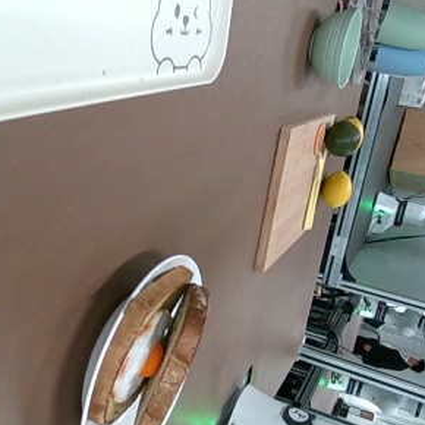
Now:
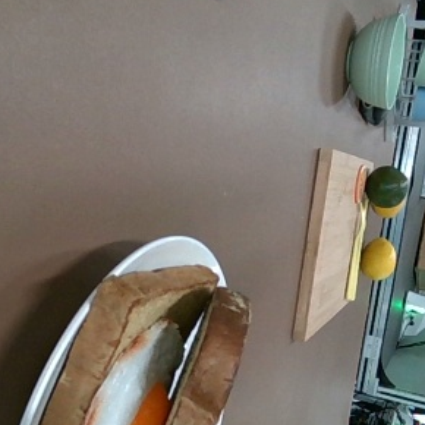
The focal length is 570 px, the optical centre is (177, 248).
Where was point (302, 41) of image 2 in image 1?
[266, 62]
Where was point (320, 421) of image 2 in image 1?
[280, 320]
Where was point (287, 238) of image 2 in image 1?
[251, 203]
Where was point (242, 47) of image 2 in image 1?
[216, 99]
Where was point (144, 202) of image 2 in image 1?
[148, 229]
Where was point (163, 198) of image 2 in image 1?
[160, 221]
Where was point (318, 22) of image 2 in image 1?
[282, 38]
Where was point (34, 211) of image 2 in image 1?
[92, 260]
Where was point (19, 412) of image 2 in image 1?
[84, 359]
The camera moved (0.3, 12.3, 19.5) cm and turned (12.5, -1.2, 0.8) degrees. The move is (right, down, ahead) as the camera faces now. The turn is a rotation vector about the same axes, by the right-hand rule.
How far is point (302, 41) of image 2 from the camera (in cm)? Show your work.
In image 1: (266, 62)
Lens distortion: small
Without the rotation = (266, 62) rotated by (-12.5, 1.2, -0.8) degrees = (272, 191)
Shift in y = 191 - 41 = 150 px
Pixels from centre = 191 - 248 = -57 px
Depth = (focal length * move down - pixels from centre * move ahead) / shift = (570 * 12.3 - (-57) * 19.5) / 150 = (7011 - (-1111.5)) / 150 = 8122.5 / 150 = 54.1 cm
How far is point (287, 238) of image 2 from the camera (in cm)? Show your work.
In image 1: (251, 203)
Lens distortion: small
Without the rotation = (251, 203) rotated by (-12.5, 1.2, -0.8) degrees = (264, 327)
Shift in y = 327 - 238 = 89 px
Pixels from centre = 327 - 248 = 79 px
Depth = (focal length * move down - pixels from centre * move ahead) / shift = (570 * 12.3 - 79 * 19.5) / 89 = (7011 - 1540.5) / 89 = 5470.5 / 89 = 61.5 cm
